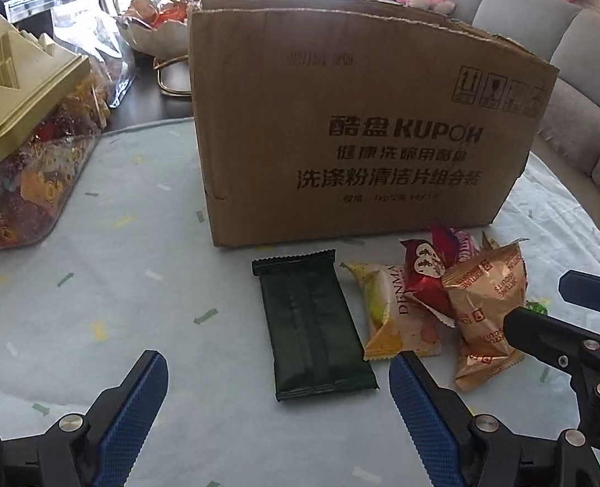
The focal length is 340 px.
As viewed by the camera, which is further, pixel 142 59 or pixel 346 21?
pixel 142 59

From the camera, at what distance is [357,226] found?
0.752 feet

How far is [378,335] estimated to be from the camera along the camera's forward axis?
0.547ft

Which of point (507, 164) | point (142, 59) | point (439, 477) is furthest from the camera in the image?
point (142, 59)

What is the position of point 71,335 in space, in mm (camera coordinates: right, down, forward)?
(-138, 55, 168)

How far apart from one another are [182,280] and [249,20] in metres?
0.15

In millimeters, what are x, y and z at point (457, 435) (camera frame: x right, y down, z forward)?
(40, 46, 68)

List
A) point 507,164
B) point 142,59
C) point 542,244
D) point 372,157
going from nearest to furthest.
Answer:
point 372,157, point 507,164, point 542,244, point 142,59

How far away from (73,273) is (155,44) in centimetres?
31.6

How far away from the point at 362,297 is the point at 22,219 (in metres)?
0.26

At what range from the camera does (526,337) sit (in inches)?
4.60

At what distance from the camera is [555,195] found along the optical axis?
322mm

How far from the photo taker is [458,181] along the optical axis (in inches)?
8.46

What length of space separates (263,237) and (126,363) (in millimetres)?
115

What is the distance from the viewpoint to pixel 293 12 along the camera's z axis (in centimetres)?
12.3

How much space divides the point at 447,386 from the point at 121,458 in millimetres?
165

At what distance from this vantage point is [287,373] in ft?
0.53

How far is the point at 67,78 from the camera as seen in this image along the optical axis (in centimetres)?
23.4

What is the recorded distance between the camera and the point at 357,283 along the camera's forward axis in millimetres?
212

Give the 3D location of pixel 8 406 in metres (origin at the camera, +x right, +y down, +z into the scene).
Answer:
(-0.170, 0.093, 0.127)

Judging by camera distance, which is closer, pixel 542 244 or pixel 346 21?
pixel 346 21

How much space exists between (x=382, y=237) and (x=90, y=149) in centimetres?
30.3

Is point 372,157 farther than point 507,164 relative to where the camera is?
No
